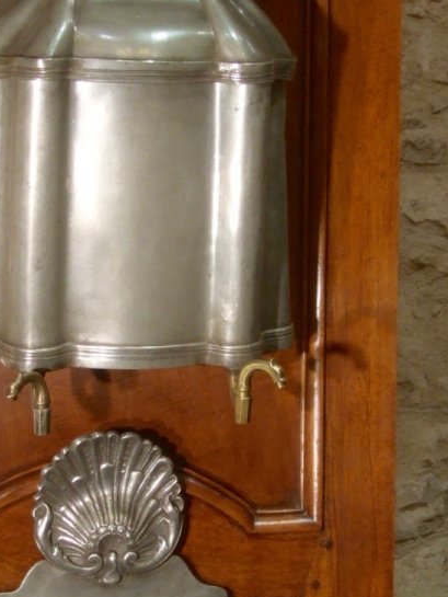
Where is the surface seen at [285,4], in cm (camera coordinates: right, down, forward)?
(7, -34, 195)

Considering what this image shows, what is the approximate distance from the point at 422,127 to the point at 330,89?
0.47 meters

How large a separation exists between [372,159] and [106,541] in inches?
21.7

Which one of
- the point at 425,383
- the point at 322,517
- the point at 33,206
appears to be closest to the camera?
the point at 33,206

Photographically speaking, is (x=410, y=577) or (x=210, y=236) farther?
(x=410, y=577)

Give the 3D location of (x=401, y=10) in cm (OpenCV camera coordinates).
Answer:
(22, -37, 214)

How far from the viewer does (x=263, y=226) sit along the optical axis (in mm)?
1752

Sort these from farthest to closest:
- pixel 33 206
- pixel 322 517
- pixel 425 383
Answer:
pixel 425 383
pixel 322 517
pixel 33 206

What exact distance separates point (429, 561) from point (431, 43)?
2.47 feet

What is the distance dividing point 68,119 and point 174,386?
395 millimetres

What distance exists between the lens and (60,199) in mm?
1696

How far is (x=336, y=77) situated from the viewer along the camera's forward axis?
1976mm

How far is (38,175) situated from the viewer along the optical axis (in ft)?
5.52

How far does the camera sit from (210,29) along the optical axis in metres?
1.72

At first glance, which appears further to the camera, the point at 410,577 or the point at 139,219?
the point at 410,577

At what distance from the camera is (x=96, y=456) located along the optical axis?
1903 millimetres

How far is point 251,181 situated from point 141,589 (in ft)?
1.69

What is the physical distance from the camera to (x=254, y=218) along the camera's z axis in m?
1.74

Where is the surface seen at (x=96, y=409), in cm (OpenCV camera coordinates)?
(-15, 13, 193)

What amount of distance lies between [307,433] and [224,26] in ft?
1.72

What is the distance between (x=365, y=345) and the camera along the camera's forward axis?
1.99m

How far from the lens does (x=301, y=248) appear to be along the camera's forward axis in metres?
1.97

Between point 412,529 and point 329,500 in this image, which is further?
point 412,529
